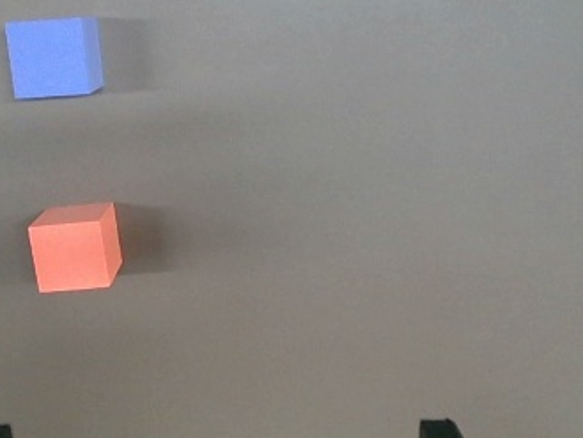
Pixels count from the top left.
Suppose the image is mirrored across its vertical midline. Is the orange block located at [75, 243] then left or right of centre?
right

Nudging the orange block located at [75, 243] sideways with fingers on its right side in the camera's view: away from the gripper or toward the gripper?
away from the gripper

